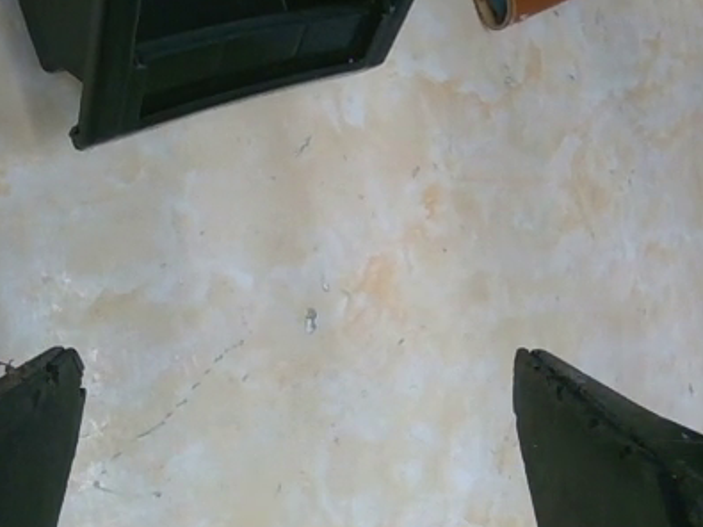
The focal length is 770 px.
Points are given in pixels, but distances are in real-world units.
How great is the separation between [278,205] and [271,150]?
0.065ft

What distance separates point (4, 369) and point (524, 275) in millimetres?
250

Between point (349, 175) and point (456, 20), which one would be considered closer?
point (349, 175)

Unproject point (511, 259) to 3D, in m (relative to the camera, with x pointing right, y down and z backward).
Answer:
(0.075, -0.002, -0.373)

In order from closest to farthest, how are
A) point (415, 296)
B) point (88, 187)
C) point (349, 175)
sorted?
point (88, 187), point (349, 175), point (415, 296)

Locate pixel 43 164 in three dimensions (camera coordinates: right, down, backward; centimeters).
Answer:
(-8.9, -2.9, -21.6)

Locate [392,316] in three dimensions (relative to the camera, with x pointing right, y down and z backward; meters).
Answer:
(0.016, 0.021, -0.312)

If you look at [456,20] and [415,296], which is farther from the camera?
[456,20]

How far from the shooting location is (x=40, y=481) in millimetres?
121

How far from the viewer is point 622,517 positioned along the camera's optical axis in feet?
0.33

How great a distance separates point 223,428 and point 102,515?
0.159ft

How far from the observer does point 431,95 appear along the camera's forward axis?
0.34 meters

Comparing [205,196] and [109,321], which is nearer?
[109,321]

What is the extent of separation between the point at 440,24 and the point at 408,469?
193mm

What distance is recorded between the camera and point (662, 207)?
0.49m

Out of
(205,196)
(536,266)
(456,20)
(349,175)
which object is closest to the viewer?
(205,196)

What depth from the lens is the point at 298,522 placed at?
0.27 meters

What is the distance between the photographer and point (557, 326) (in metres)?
0.40

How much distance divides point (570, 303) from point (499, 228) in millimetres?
69

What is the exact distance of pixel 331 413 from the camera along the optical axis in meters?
0.29

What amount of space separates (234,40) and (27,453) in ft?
0.44

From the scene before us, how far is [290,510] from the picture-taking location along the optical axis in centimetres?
27.1

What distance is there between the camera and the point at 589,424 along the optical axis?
0.370 ft
